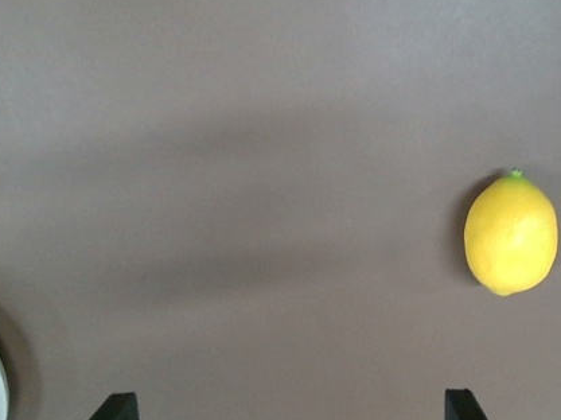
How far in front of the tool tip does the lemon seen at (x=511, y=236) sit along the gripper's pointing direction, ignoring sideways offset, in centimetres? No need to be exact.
approx. 19 cm
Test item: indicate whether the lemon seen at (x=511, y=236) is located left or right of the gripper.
right
